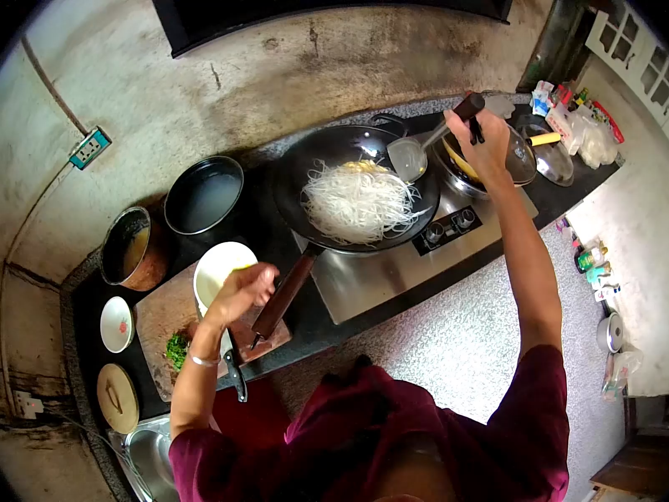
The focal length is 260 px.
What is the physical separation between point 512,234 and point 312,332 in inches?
18.43

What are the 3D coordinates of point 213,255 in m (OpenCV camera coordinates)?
(-0.291, 0.007, 0.567)

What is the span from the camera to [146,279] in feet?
1.875

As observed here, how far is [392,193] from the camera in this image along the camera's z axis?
57.5 centimetres

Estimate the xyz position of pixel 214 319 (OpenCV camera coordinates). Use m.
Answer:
(-0.171, 0.094, 0.325)

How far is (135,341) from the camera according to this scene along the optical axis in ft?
1.988

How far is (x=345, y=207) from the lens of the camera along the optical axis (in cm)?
54.5

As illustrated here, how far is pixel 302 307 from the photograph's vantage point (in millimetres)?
586

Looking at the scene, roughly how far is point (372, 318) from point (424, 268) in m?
0.414

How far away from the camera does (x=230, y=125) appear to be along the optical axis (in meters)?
0.599

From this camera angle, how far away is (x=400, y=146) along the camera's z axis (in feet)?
1.851

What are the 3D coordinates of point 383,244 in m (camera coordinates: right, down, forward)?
(0.100, -0.014, 0.517)

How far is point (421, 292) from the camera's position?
58.1 centimetres

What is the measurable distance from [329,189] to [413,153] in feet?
0.709

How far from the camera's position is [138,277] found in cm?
53.6

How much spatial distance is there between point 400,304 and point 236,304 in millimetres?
388
